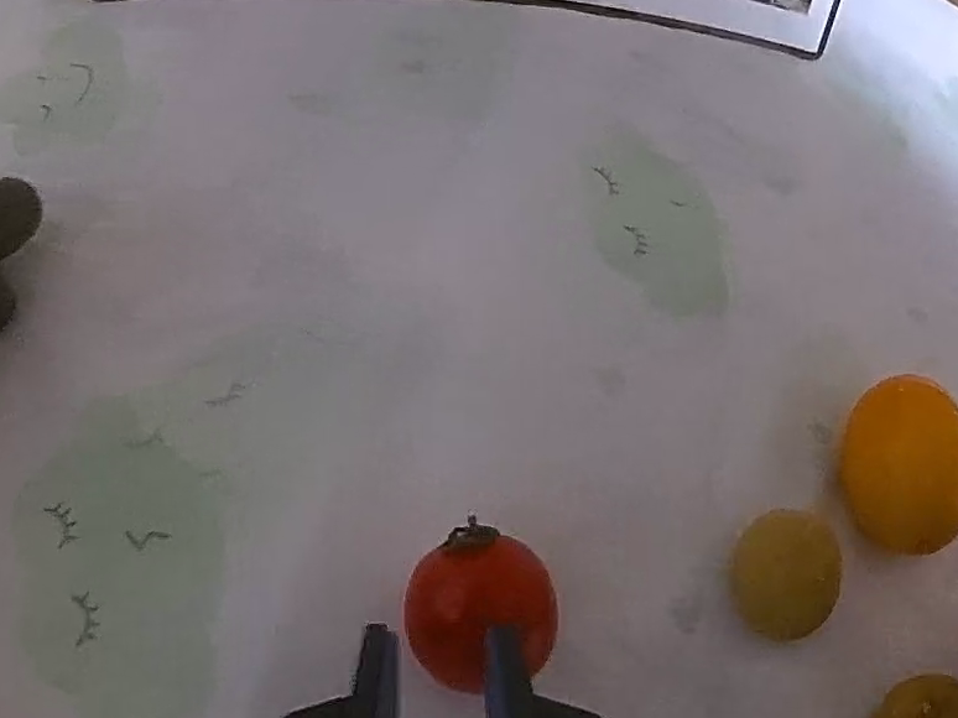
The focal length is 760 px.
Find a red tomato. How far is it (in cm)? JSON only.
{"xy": [479, 583], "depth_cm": 13.0}
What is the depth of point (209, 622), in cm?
14.3
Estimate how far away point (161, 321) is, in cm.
16.8
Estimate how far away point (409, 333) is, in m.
0.177
